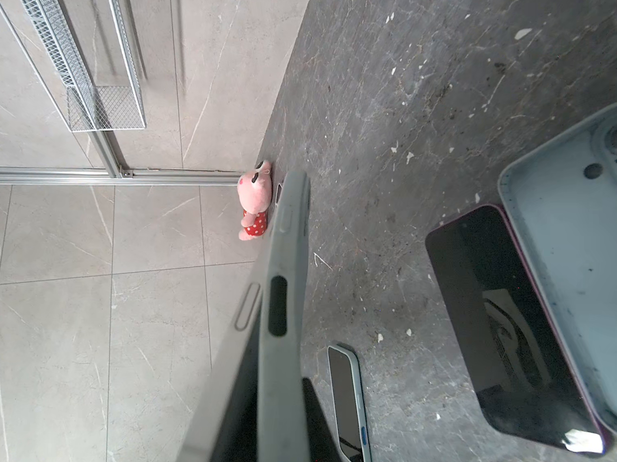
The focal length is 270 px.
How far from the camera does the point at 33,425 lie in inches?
22.42

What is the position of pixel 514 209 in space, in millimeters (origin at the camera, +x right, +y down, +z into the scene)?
(138, -13, 196)

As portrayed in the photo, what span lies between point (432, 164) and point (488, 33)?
0.304 ft

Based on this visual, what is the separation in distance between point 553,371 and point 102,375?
33.88 inches

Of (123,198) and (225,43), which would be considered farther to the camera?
(123,198)

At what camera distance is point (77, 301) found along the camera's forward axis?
676 mm

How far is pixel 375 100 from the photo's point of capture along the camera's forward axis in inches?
12.78

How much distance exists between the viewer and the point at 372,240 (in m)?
0.342

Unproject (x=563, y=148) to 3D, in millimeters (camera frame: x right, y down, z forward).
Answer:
(148, -45, 173)

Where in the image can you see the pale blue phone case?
(284, 251)

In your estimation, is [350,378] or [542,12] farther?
[350,378]

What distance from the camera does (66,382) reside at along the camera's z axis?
24.24 inches

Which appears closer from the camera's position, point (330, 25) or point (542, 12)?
point (542, 12)

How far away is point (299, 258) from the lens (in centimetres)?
9.7

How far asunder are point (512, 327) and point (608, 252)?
0.223ft

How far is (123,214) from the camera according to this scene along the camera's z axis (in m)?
0.787

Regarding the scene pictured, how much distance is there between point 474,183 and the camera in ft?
0.735

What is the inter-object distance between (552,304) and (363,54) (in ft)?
0.996
